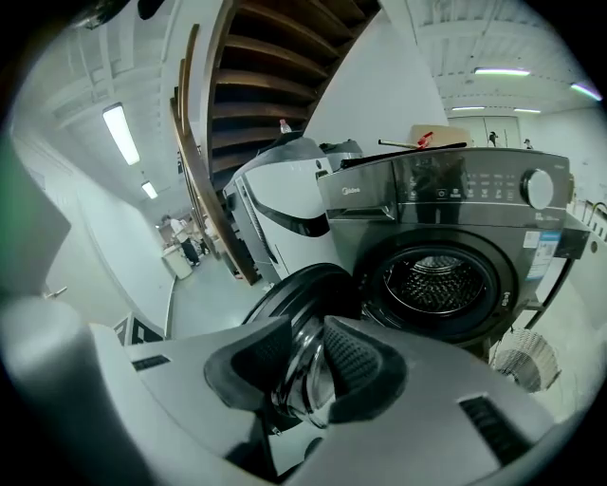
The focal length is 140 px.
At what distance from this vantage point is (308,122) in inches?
63.70

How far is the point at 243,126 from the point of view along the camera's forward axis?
3.973 feet

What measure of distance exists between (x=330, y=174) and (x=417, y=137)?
153.8cm

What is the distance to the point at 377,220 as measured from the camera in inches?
12.72

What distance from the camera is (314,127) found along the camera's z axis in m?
1.621

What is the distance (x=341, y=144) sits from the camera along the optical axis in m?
1.153

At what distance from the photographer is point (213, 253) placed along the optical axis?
343.6 cm

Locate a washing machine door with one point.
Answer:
[295, 294]

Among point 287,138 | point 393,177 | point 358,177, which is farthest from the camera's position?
point 287,138

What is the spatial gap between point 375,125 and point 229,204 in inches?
68.51

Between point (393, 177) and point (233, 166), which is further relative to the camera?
point (233, 166)

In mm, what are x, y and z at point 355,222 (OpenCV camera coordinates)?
(134, -57, 371)

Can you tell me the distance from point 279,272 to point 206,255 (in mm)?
4318

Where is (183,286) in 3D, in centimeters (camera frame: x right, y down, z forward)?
(-280.0, 97.7, 265.9)

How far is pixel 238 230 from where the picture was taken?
182.9 cm

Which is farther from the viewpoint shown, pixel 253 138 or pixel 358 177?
pixel 253 138

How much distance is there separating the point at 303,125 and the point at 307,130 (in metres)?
0.102

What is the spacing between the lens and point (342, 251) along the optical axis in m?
0.462
